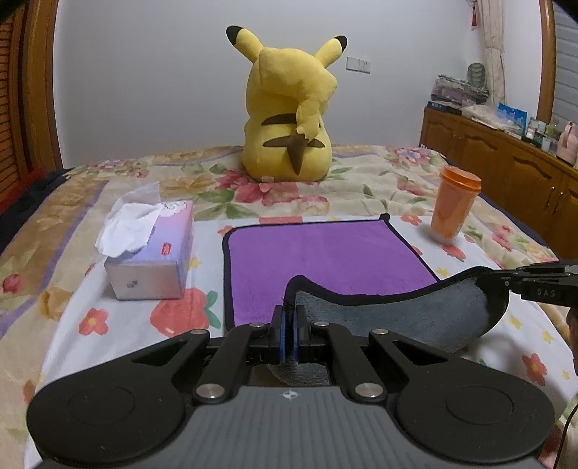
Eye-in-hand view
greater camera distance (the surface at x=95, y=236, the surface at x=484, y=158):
the surface at x=484, y=158
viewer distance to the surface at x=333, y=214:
54 cm
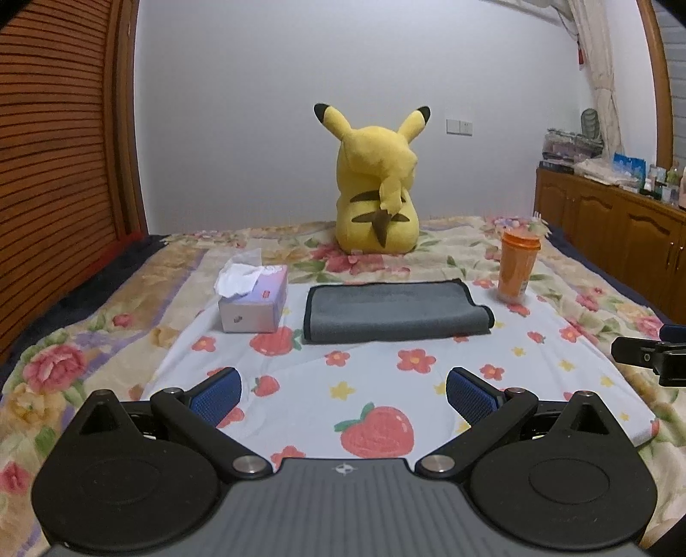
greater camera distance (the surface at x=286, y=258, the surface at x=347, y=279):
the surface at x=286, y=258
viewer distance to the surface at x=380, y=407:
35 cm
